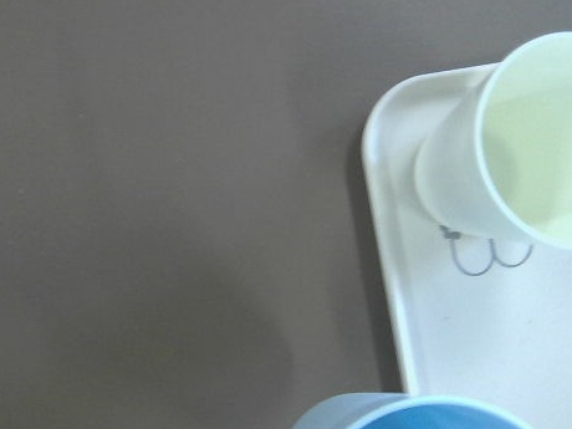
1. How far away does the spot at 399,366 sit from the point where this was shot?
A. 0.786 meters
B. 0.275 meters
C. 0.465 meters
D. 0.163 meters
B.
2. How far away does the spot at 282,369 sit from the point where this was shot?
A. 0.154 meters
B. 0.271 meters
B.
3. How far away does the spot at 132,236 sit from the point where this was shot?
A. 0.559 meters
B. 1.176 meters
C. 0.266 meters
C.
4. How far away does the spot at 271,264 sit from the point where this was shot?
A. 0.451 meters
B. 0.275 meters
B.
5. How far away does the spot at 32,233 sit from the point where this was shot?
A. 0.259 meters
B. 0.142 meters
A.
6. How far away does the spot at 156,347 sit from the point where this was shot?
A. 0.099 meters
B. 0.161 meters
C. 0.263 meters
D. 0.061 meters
C.
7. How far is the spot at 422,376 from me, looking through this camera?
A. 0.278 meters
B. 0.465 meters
A.
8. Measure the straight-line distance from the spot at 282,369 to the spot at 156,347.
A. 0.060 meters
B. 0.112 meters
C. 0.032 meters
A.
